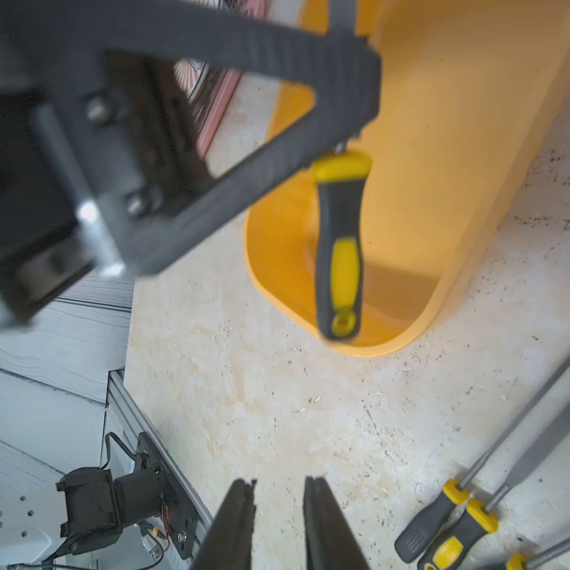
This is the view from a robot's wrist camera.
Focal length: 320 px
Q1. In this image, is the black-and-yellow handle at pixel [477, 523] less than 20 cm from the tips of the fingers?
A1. yes

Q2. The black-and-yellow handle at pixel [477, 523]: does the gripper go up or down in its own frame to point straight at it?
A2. down

